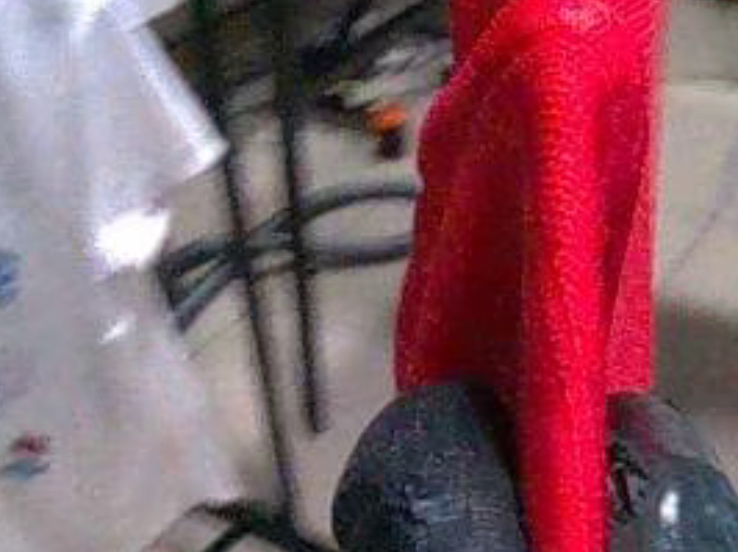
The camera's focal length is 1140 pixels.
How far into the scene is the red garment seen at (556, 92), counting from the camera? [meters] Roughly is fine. approximately 0.08 metres
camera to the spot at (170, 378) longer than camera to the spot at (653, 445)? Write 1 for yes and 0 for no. 1
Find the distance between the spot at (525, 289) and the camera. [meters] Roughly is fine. approximately 0.07 metres
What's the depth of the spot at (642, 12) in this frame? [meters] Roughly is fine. approximately 0.09 metres
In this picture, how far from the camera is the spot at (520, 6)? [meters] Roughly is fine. approximately 0.09 metres
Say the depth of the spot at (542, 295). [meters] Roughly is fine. approximately 0.07 metres
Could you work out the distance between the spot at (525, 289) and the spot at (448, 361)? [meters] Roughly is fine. approximately 0.02 metres
